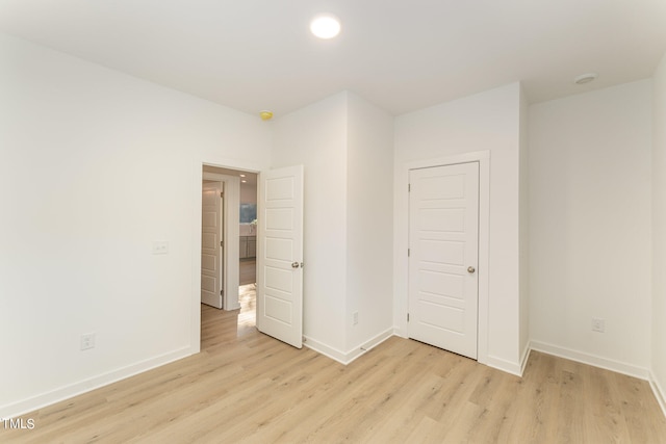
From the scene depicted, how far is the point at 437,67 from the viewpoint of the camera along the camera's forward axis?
2.41 meters

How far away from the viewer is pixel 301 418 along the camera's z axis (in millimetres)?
2033

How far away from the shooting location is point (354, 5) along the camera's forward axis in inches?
68.4

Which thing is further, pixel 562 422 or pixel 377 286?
pixel 377 286

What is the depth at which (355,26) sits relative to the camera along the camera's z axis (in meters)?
1.92

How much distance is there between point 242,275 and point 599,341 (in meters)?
6.73

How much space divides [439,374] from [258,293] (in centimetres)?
225

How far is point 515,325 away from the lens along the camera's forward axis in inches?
104

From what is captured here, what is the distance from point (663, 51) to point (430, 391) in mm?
3172

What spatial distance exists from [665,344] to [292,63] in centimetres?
362

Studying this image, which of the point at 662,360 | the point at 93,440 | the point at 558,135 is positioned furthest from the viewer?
the point at 558,135

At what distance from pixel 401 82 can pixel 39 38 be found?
284cm

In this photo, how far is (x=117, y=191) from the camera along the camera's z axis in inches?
98.3

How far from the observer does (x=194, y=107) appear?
2994mm

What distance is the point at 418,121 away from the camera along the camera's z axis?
3326mm

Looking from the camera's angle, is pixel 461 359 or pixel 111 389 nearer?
pixel 111 389

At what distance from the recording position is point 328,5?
1.74 metres

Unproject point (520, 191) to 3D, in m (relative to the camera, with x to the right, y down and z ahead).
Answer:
(1.78, -0.29, 2.71)

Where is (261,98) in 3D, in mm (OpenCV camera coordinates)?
(-755, -1312, 3031)

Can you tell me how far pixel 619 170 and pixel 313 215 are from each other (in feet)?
9.77

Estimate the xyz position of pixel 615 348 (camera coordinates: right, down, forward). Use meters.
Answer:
(2.65, 1.19, 2.68)

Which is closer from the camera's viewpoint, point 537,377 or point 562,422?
point 562,422

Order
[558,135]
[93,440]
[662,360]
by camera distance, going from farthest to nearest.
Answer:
[558,135] > [662,360] > [93,440]
